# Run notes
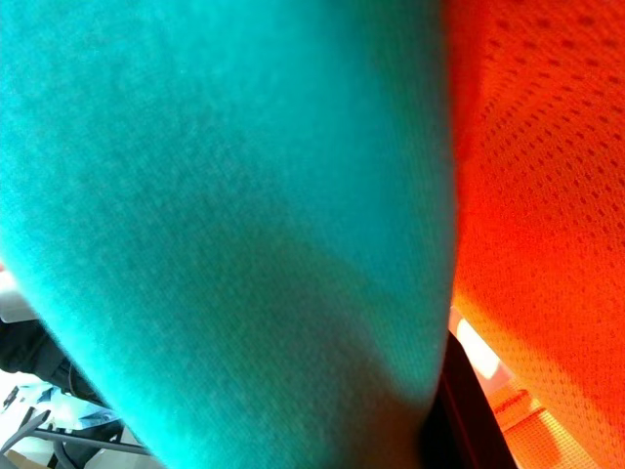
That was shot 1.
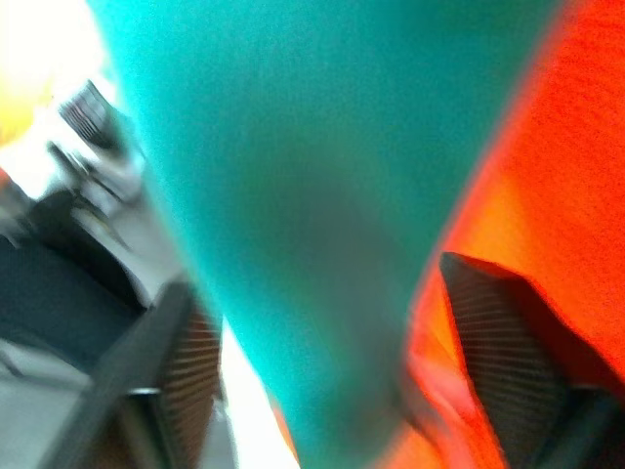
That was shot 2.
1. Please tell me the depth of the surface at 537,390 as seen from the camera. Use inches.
2.5
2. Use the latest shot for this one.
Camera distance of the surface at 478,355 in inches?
3.3
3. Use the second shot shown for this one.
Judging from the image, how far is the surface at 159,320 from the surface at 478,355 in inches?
2.6
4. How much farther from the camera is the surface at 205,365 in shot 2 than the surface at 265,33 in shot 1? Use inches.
1.2
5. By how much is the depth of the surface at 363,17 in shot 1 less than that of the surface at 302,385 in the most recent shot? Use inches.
1.3
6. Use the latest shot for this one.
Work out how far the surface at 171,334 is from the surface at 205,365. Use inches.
0.5
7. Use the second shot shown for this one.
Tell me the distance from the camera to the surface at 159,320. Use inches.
2.8
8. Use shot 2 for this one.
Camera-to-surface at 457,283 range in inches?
3.5
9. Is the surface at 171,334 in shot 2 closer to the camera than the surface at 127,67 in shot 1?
no
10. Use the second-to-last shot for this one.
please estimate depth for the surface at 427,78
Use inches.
2.1
